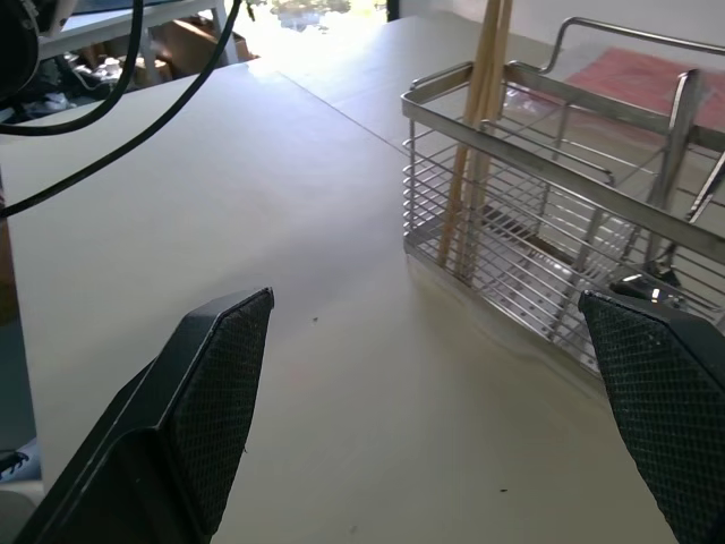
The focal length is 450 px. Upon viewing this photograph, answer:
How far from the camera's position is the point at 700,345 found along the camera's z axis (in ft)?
0.225

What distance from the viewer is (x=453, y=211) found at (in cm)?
31.5

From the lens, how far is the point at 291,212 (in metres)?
0.446

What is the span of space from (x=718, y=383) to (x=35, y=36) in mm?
288

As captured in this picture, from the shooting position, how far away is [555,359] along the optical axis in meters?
0.298

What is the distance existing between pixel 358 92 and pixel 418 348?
45.1cm

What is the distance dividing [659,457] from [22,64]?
287 millimetres

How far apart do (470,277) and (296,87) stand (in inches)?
18.19

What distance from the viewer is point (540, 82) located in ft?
0.974

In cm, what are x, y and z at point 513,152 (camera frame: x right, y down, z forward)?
(8.0, -6.1, 22.7)

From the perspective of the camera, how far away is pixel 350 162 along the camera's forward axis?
50.7cm

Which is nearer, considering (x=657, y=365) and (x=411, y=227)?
(x=657, y=365)

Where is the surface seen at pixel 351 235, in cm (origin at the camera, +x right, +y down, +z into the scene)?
(-0.5, -3.4, 41.6)

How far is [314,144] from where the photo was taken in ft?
1.771

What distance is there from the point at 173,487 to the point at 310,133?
21.31 inches

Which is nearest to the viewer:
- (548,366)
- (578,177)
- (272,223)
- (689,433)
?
(689,433)

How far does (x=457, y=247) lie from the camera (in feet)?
1.072

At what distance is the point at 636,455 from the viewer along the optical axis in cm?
7.9

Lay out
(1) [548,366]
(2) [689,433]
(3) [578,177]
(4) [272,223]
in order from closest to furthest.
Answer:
(2) [689,433] → (3) [578,177] → (1) [548,366] → (4) [272,223]

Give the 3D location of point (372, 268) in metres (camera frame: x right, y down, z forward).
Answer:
(0.013, -0.003, 0.382)

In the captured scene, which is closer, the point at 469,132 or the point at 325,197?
the point at 469,132

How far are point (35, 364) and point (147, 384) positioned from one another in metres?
0.345

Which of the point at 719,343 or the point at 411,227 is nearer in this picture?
the point at 719,343
